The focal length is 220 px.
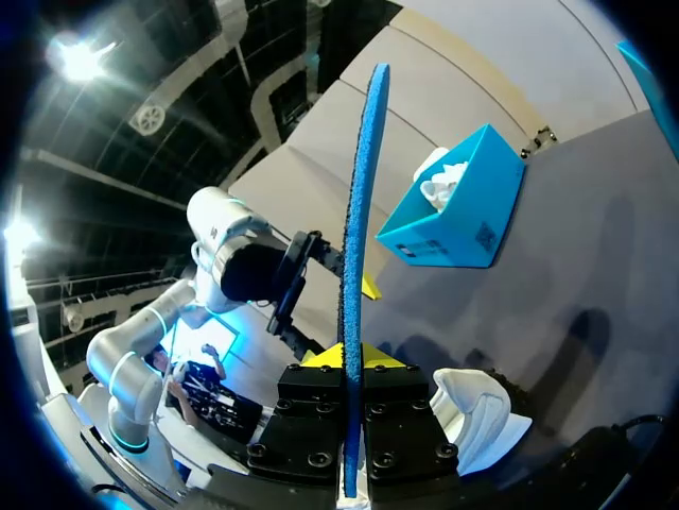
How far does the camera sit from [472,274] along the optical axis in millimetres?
388

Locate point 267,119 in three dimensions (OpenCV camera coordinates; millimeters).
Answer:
(-1973, -3234, 4079)

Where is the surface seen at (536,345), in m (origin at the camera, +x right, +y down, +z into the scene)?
(0.216, 0.100, 0.185)

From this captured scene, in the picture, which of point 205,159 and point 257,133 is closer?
point 205,159

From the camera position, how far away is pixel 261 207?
1544 mm

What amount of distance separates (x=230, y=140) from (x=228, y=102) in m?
0.975

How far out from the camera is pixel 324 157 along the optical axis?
1805 millimetres

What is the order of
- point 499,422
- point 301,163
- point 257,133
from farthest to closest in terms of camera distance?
point 257,133
point 301,163
point 499,422

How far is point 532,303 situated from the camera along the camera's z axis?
8.92 inches

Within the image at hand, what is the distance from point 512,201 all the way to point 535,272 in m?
0.199

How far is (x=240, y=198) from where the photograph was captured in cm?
149.0

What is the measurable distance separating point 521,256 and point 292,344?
0.364m

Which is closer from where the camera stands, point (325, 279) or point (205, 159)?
point (325, 279)

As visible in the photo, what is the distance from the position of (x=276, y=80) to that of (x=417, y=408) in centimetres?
526.7

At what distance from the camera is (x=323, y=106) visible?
1.655m

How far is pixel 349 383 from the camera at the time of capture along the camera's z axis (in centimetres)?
8.4

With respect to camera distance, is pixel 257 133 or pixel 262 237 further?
pixel 257 133

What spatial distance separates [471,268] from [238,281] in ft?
1.323

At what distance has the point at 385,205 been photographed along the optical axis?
6.280 feet

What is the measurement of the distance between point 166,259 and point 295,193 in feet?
15.160

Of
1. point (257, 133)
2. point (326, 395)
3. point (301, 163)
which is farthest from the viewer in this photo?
point (257, 133)

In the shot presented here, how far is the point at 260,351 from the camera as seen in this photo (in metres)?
1.824

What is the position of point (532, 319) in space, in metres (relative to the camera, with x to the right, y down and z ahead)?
(0.229, 0.074, 0.213)
